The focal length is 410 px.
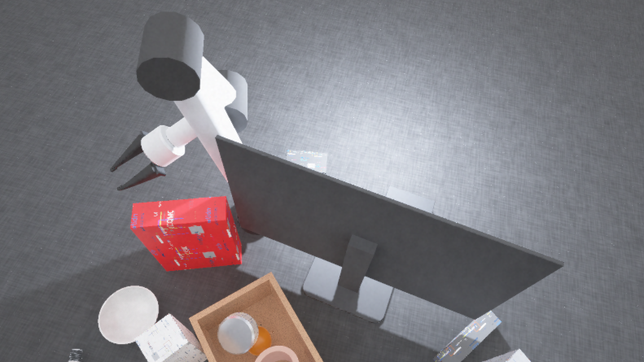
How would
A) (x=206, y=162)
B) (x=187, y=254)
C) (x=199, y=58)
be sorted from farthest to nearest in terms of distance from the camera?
(x=206, y=162), (x=187, y=254), (x=199, y=58)

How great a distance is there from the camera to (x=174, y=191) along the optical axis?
1.18 m

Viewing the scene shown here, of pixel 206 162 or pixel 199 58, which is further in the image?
pixel 206 162

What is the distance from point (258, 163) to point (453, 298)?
1.732 feet

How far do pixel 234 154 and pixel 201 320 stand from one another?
0.40 m

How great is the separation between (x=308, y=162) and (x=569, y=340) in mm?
813

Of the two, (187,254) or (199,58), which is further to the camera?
(187,254)

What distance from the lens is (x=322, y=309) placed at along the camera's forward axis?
103.2 centimetres

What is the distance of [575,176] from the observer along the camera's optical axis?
4.195ft

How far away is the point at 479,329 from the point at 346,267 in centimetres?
36.8

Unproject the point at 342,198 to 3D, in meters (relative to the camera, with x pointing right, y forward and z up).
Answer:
(0.036, 0.737, -0.032)

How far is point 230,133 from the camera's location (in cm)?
81.0

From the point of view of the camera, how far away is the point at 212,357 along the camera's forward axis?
854 millimetres

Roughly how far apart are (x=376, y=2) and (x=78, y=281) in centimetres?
141.8

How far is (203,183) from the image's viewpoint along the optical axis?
120.2cm

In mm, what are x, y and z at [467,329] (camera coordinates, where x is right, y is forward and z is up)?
(351, 984, -359)

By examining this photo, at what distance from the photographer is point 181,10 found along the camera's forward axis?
5.194ft

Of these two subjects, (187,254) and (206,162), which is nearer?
(187,254)

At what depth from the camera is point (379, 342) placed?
998 mm

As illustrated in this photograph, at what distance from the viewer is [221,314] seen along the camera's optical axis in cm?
95.2

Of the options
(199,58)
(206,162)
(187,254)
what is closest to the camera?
(199,58)

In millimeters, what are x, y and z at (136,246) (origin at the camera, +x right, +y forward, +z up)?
(-488, 1095, -172)

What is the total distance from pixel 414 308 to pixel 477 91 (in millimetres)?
816
